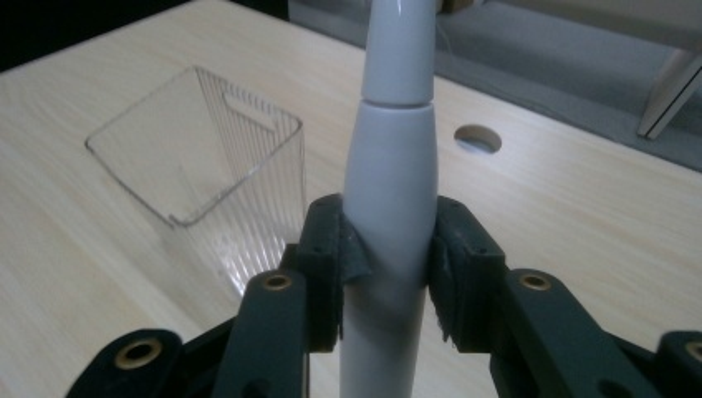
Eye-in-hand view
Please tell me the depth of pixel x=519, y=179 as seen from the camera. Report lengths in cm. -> 35.3
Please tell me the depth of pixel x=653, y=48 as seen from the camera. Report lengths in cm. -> 194.3
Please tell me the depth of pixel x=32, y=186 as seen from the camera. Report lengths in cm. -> 33.9
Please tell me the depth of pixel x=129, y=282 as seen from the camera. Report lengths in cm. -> 27.6
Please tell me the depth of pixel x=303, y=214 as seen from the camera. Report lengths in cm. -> 27.2
